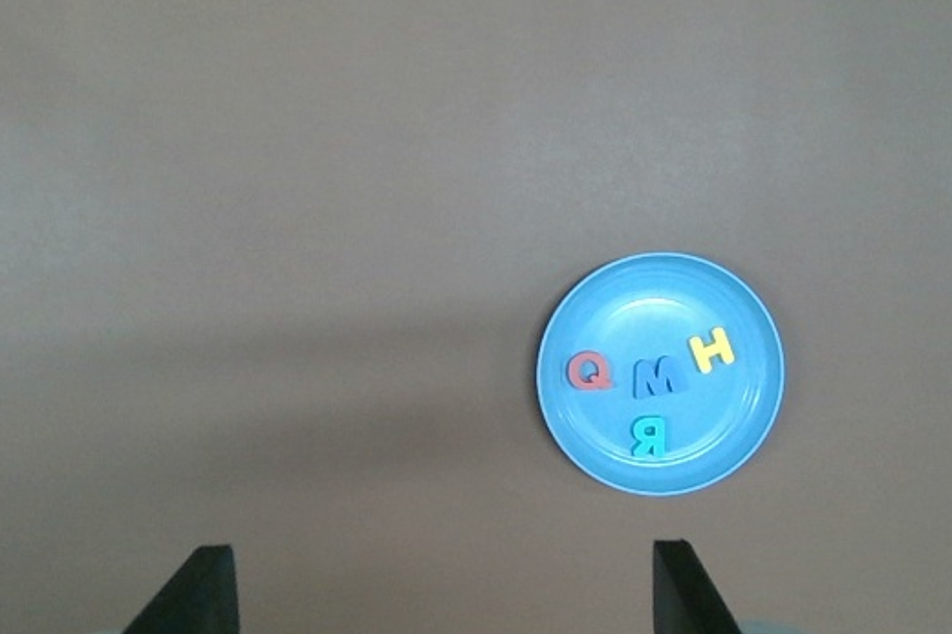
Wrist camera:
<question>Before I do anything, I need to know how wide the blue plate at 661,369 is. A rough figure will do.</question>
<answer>Roughly 0.20 metres</answer>
